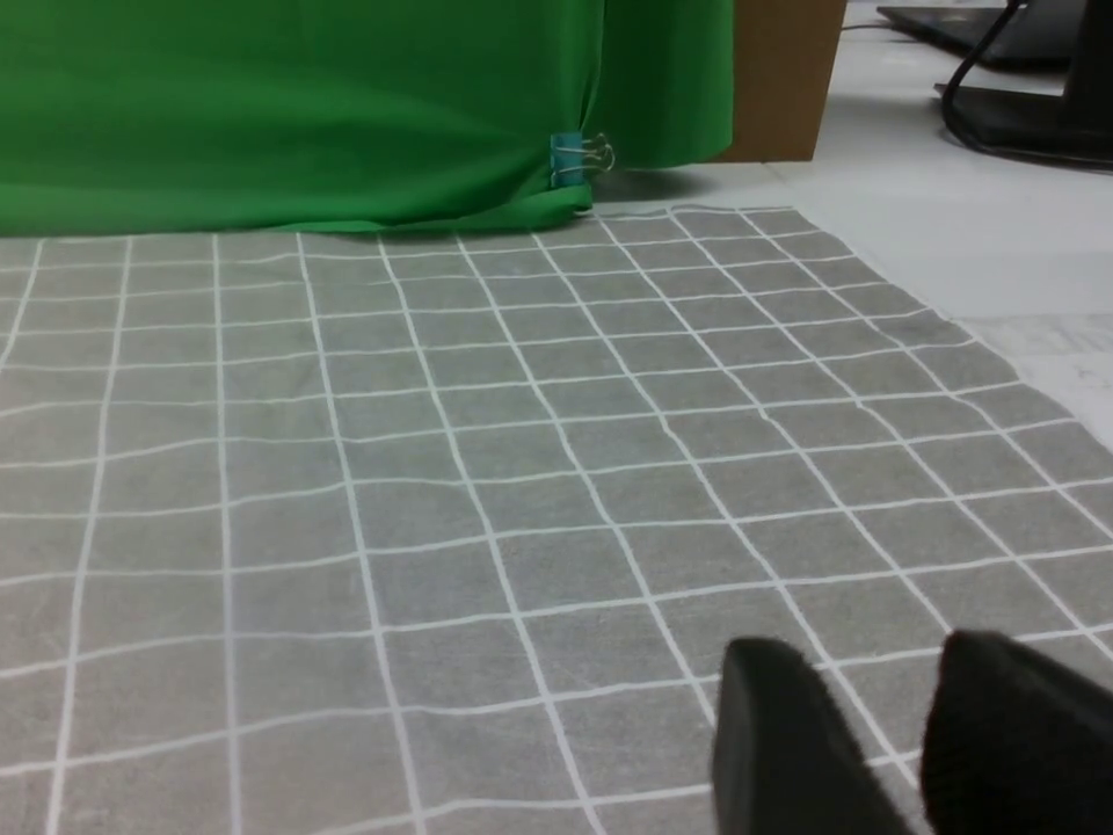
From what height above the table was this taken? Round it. 0.22 metres.
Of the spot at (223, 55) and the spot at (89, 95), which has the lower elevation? The spot at (89, 95).
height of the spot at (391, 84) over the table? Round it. 0.07 metres.
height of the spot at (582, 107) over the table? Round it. 0.06 metres.
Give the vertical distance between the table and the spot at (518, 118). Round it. 0.05 metres.
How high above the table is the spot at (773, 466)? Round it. 0.00 metres.
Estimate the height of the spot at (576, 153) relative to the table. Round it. 0.03 metres.
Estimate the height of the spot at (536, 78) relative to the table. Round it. 0.08 metres.
